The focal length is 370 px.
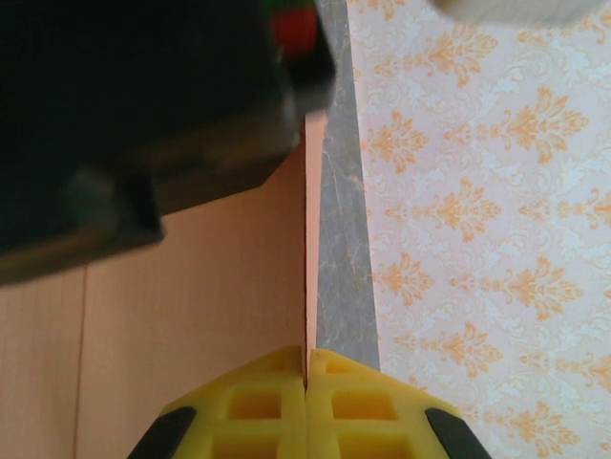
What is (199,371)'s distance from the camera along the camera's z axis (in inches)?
4.72

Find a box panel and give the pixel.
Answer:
(191, 306)

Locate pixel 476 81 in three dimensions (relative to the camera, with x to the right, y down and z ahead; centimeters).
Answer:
(14.6, -12.6, 32.2)

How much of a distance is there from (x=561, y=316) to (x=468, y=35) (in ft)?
0.85

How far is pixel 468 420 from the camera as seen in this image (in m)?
0.39

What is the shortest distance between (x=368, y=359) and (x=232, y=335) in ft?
1.04

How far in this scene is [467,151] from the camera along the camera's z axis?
1.110ft

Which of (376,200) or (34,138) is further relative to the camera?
(376,200)

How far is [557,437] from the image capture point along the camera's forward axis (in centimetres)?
35.2

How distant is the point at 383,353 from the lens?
1.403ft

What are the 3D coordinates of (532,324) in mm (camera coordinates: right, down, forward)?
(206, 91, 342)

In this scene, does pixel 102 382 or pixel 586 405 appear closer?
pixel 102 382

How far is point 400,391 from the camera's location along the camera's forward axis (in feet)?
0.23

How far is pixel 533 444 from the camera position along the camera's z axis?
36.5cm

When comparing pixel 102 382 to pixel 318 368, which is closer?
pixel 318 368

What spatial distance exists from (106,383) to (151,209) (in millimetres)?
115

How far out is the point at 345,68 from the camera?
351 mm

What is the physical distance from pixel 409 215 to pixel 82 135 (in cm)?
36.6
